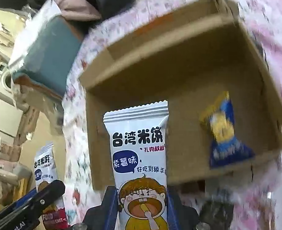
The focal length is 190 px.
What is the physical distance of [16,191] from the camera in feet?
4.248

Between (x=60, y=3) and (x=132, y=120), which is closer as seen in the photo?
(x=132, y=120)

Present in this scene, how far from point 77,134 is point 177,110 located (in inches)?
12.71

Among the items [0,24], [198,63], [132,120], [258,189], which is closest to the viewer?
[132,120]

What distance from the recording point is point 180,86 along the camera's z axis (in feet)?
1.158

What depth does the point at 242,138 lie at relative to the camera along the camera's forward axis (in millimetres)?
264

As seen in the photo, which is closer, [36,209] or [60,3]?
[36,209]

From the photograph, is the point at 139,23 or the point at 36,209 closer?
the point at 36,209

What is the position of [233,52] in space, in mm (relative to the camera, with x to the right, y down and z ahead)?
(152, -110, 281)

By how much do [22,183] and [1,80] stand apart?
184.1 cm

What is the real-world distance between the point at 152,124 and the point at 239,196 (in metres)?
0.213

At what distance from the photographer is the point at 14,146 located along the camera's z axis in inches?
79.37

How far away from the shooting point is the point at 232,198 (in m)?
0.238

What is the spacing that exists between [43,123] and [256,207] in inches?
83.06

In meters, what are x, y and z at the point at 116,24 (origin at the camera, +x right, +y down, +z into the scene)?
(-0.107, -0.408, 0.786)

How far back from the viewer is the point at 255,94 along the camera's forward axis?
27.4 cm

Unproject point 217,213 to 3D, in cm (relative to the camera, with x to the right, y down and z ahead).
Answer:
(10.9, 13.4, 22.5)

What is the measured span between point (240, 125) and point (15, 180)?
171.4 centimetres

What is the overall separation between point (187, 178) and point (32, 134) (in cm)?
225.1

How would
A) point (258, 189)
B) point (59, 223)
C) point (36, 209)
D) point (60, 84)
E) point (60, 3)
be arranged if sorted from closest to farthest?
point (36, 209) → point (59, 223) → point (258, 189) → point (60, 84) → point (60, 3)

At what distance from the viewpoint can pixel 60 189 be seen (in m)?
0.188

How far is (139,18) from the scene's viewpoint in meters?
0.704

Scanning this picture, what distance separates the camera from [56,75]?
0.653 metres
